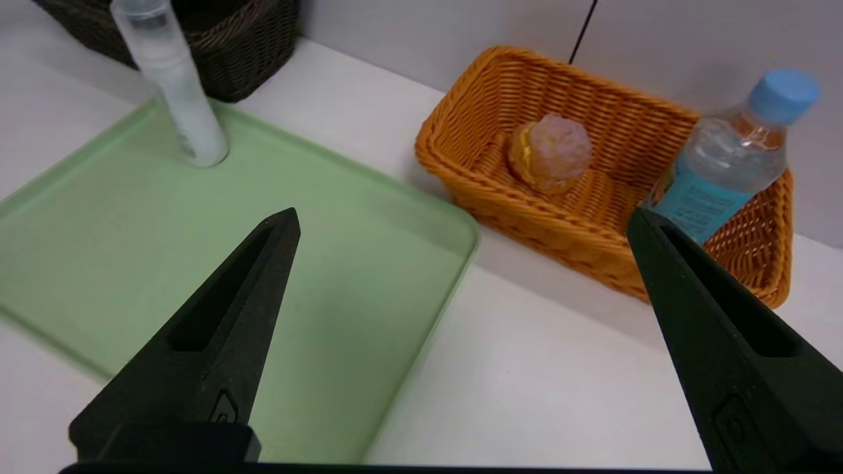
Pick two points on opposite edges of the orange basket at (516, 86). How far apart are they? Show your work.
Physical size ≈ 17.9 cm
Edge pixels: (523, 243), (586, 73)
Size in pixels = sqrt((586 - 523)^2 + (243 - 73)^2) = 181 px
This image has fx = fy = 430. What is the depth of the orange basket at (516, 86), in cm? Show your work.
Distance = focal length * physical size / size in pixels = 430 * 17.9 / 181 = 42.5 cm
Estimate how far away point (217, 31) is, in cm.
38.0
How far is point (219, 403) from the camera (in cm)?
7.1
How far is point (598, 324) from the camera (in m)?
0.361
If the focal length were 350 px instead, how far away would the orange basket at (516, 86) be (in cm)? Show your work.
Distance = focal length * physical size / size in pixels = 350 * 17.9 / 181 = 34.6 cm
